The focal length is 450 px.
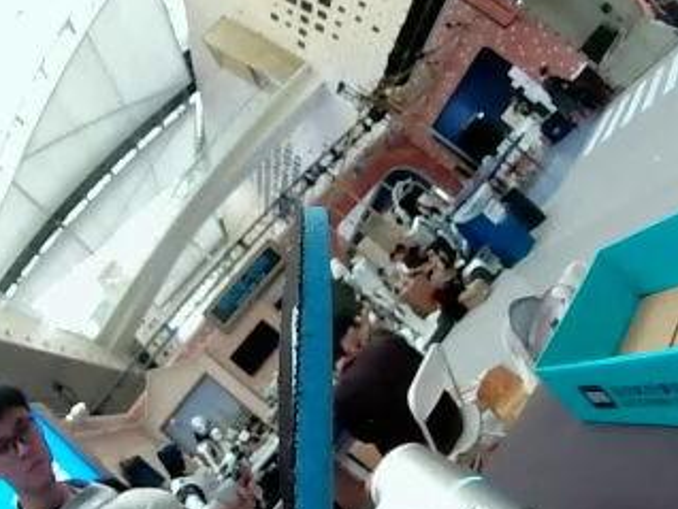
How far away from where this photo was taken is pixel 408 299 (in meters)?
5.358

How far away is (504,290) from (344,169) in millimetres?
4259

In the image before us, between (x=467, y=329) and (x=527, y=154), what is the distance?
10.439ft

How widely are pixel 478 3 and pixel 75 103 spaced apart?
6114 millimetres

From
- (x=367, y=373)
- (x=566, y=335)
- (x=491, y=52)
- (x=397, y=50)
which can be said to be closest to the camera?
(x=566, y=335)

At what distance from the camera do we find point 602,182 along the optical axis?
12.166 ft

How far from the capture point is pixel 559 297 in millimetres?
1608

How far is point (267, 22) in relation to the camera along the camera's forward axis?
7788 mm

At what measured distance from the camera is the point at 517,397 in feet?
7.315

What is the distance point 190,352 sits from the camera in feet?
24.584

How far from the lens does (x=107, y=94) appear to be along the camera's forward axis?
6.424 meters

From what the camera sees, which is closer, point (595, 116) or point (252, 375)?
point (595, 116)

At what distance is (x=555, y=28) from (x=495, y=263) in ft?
12.829

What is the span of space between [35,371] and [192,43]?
6409mm

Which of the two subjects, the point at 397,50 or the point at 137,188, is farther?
the point at 137,188

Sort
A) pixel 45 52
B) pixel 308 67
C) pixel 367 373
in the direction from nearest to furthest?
pixel 367 373 < pixel 45 52 < pixel 308 67

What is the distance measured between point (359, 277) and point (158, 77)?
17.405 feet

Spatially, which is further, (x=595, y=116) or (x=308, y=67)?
(x=308, y=67)

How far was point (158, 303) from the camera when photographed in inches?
316.22

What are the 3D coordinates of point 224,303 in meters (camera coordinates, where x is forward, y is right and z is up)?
(7.798, -2.027, -0.835)

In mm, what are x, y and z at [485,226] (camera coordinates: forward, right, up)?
(4724, 1574, 351)

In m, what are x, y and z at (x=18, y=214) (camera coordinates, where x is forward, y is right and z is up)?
(5.782, -4.963, 0.958)

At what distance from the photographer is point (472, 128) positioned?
674.4 cm
